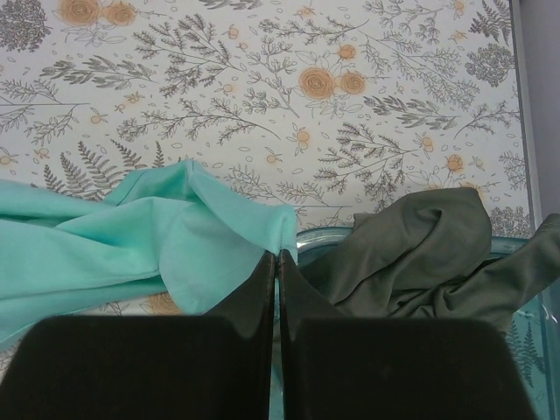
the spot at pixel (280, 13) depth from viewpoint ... 0.387 meters.
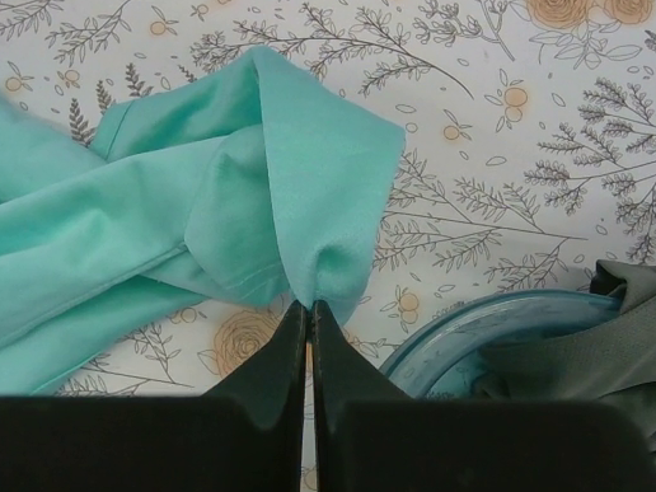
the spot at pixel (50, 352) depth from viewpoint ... 0.247 meters.
